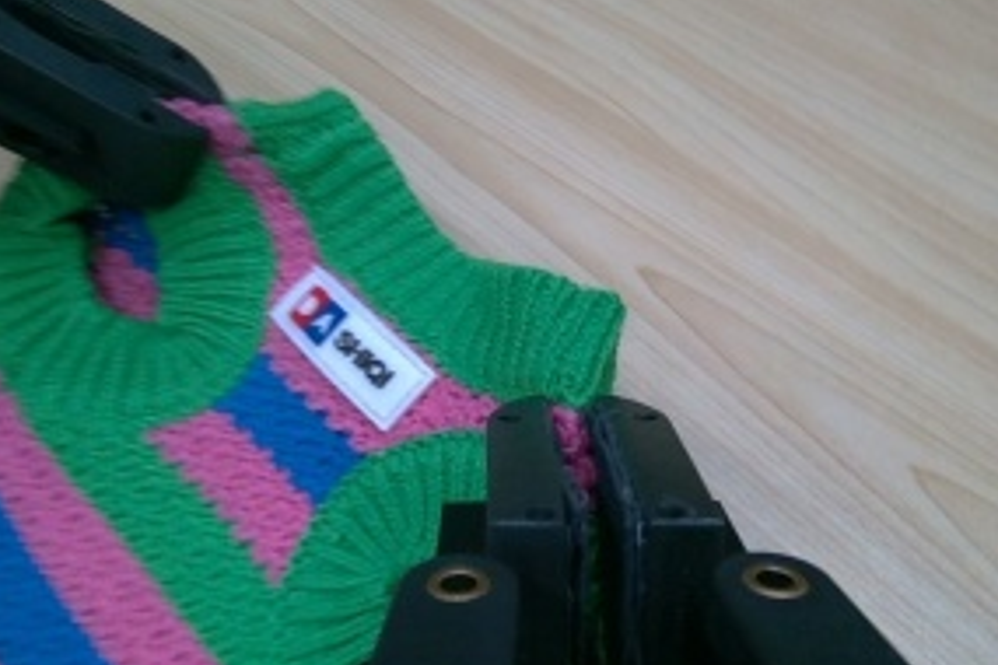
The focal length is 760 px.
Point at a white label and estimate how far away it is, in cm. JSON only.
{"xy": [348, 344], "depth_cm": 13.9}
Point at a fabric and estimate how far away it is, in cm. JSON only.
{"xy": [99, 519], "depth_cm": 13.3}
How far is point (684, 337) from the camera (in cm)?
17.9
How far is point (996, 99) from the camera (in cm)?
22.2
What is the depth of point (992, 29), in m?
0.240
